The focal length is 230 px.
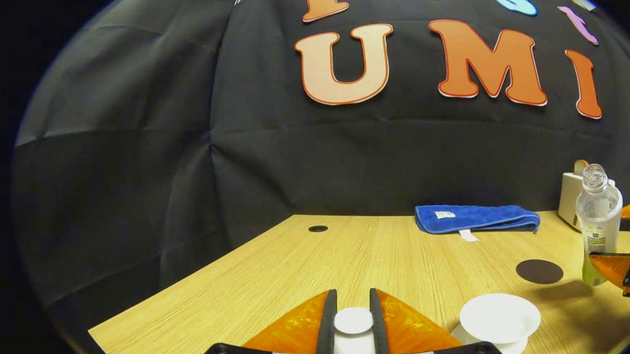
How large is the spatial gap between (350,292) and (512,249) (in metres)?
0.381

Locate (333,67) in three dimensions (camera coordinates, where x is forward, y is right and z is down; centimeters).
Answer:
(68.7, 4.9, -42.1)

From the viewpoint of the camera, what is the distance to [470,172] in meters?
0.581

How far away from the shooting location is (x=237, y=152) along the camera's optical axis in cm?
80.3

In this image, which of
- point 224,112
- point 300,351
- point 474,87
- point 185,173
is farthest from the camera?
point 224,112

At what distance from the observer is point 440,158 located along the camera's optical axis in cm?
61.8

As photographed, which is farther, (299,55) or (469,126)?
(299,55)

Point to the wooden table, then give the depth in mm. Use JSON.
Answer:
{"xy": [291, 277], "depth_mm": 384}

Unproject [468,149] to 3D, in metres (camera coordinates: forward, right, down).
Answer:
(0.570, 0.455, -0.103)

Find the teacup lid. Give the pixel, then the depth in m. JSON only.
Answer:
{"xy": [354, 321], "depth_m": 0.097}

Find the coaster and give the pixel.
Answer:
(538, 272)

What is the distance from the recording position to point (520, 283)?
0.215 metres

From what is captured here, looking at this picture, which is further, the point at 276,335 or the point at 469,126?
the point at 469,126

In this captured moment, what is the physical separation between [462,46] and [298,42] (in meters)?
0.559

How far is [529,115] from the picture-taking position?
42.7 centimetres

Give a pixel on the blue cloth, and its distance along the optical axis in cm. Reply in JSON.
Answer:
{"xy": [476, 216], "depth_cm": 52.3}

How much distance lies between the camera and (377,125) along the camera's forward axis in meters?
0.682

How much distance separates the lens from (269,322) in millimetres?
243

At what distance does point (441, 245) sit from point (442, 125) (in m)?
0.399

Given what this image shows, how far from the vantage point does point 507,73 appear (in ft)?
1.431

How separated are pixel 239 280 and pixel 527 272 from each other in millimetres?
536
